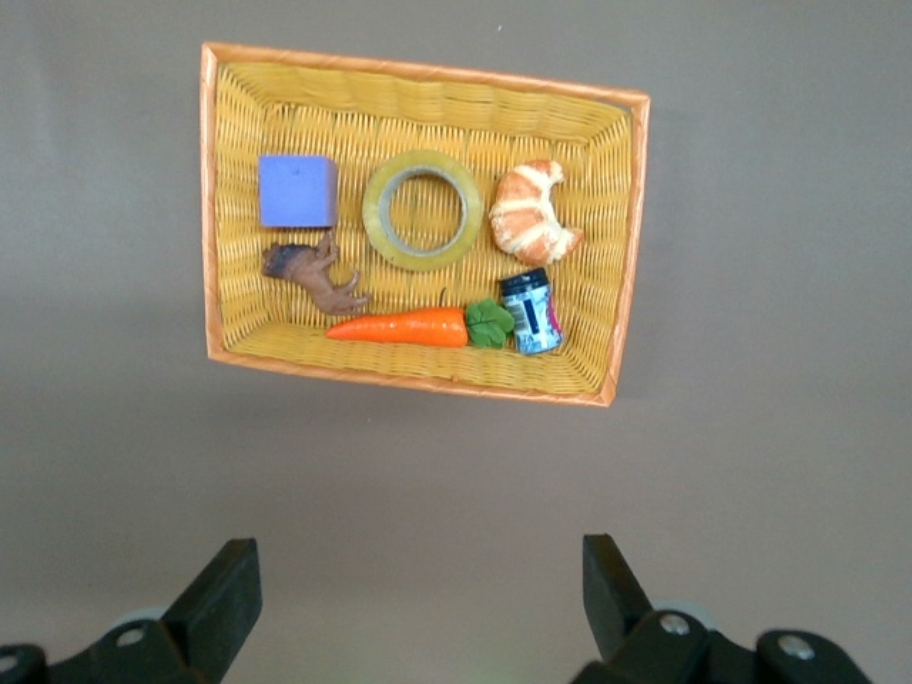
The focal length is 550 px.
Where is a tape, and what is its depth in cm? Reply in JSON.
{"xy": [422, 163], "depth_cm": 51.6}
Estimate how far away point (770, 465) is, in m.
0.596
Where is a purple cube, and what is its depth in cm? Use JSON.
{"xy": [299, 185], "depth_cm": 49.2}
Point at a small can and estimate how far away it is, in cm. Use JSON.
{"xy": [527, 291], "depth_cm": 52.2}
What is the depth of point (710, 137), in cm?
53.7
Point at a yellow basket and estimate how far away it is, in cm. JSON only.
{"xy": [352, 110], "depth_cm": 52.8}
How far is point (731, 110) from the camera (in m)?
0.532
